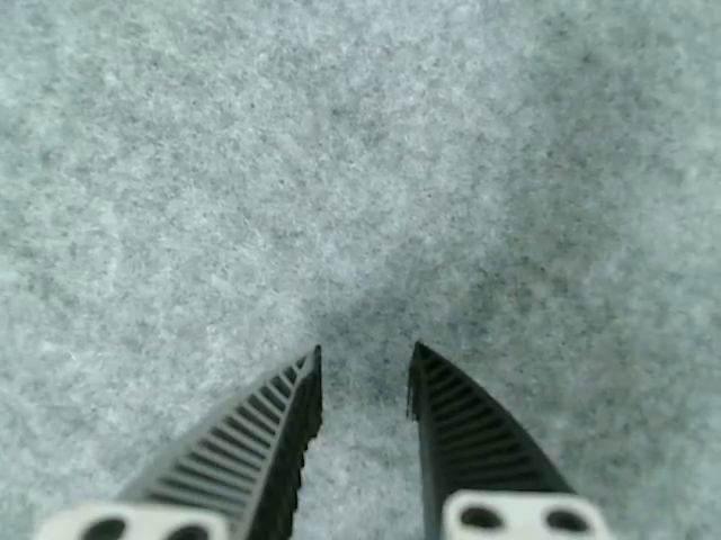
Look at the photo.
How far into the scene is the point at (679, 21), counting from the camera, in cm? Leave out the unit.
13.1

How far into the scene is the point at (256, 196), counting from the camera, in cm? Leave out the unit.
12.8

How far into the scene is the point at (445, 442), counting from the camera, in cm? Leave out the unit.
9.0

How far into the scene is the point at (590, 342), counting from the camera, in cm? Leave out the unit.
14.0

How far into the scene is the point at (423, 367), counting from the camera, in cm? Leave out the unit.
11.2

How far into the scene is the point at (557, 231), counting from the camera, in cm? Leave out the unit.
13.5

